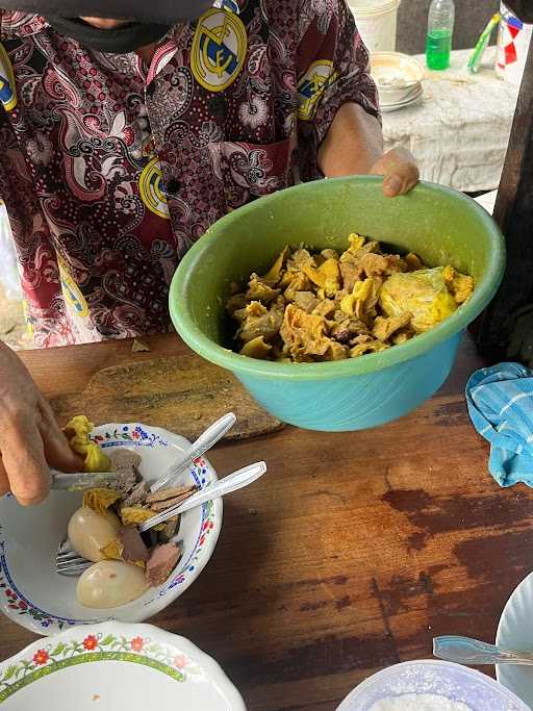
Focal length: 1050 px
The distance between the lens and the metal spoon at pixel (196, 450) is 88 cm.
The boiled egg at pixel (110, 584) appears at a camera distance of 80 cm.
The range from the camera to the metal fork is 84 cm.
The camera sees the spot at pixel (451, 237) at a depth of 90 cm.
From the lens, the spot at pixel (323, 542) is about 85 cm away.
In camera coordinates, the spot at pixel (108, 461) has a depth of 89 cm.
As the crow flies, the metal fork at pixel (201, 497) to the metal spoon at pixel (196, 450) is 5 cm.
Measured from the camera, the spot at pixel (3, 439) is 81 cm away.
